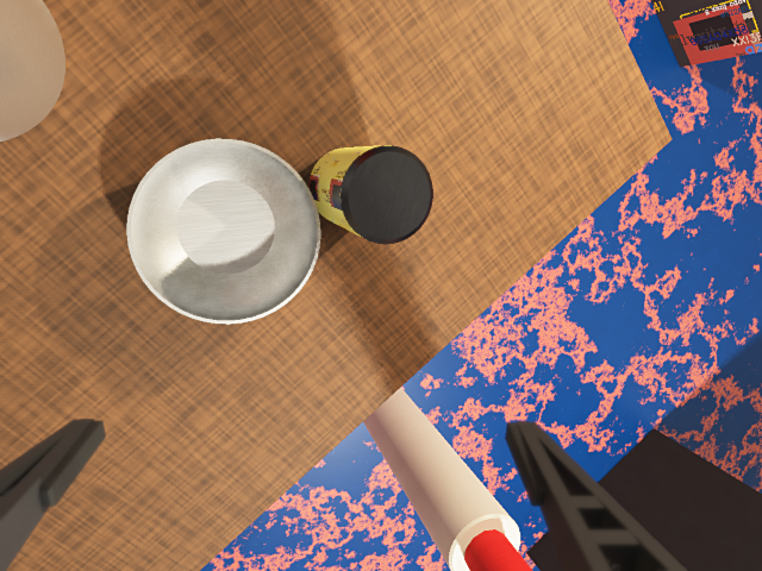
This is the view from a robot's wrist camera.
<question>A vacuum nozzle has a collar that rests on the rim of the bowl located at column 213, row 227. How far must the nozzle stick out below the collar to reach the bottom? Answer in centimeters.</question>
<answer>approx. 4 cm</answer>
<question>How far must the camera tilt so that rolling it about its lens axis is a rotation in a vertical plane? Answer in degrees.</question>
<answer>approx. 67 deg</answer>
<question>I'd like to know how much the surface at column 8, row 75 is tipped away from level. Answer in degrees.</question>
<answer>approx. 89 deg</answer>
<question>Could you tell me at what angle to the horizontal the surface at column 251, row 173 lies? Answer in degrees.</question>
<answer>approx. 39 deg</answer>
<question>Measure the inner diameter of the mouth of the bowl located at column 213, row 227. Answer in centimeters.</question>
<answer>approx. 14 cm</answer>
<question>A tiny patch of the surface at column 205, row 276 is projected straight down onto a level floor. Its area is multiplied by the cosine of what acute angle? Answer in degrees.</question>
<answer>approx. 34 deg</answer>
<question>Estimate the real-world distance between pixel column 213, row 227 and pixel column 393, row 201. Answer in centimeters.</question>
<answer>approx. 17 cm</answer>
